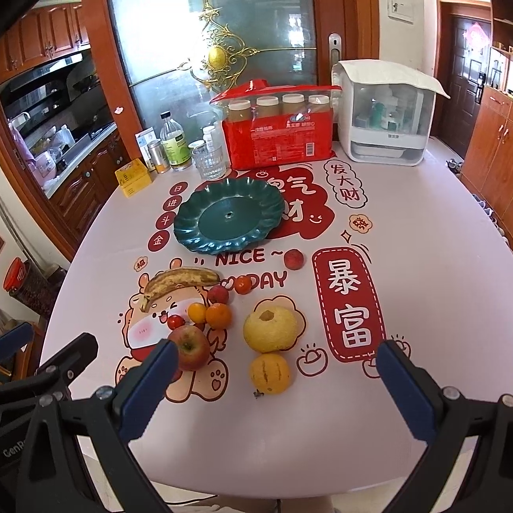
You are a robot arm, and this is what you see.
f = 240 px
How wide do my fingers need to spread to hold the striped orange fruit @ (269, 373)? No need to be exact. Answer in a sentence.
That'd be about 51 millimeters.

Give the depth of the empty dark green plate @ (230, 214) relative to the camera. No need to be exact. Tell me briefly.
Maybe 507 millimeters.

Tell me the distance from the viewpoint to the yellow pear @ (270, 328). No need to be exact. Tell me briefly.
Approximately 293 millimeters.

